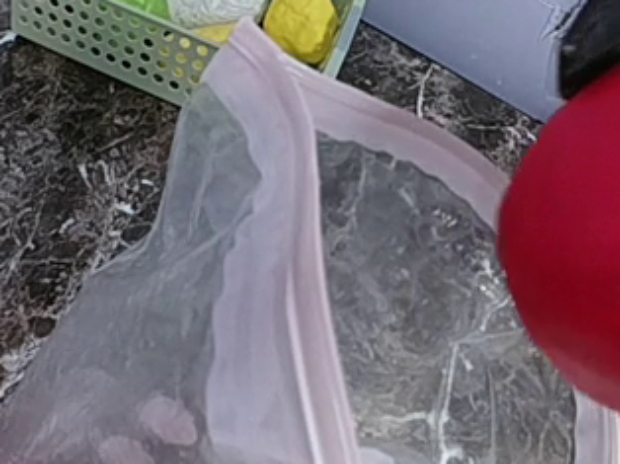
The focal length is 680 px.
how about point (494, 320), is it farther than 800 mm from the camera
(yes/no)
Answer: no
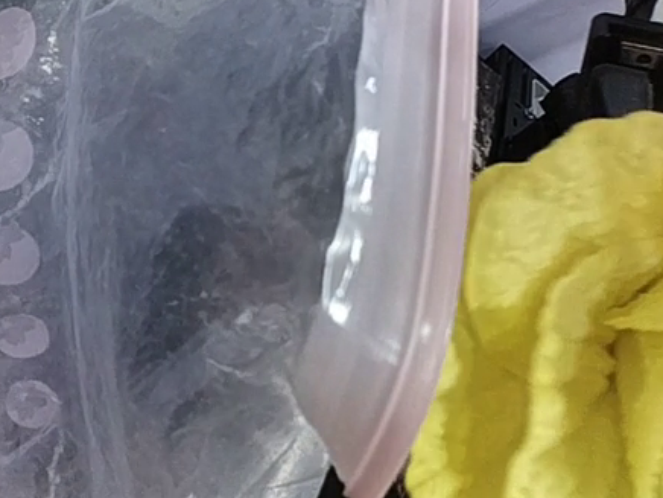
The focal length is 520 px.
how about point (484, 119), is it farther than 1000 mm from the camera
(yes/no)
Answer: no
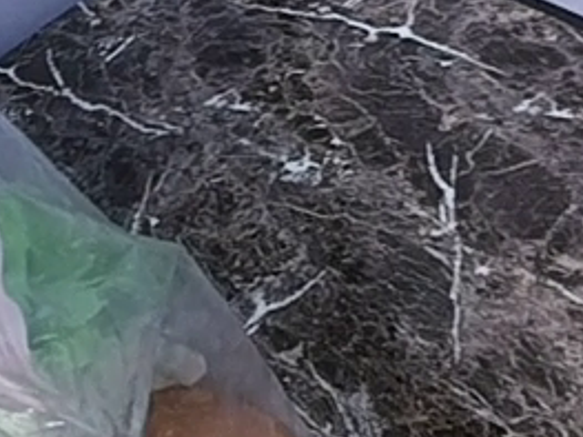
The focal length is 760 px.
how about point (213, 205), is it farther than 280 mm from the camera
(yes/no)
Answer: yes
